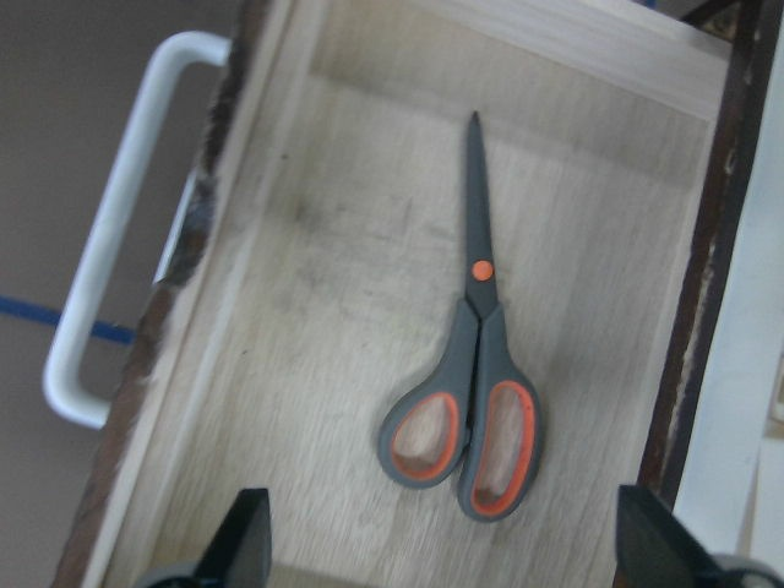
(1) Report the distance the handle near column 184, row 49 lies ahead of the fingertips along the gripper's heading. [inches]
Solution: ~3.4 inches
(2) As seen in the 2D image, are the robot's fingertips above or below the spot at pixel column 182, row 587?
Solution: Above
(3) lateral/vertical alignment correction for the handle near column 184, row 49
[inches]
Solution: Left by 3.9 inches and up by 5.9 inches
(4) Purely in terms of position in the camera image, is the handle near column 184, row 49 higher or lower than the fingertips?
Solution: Higher
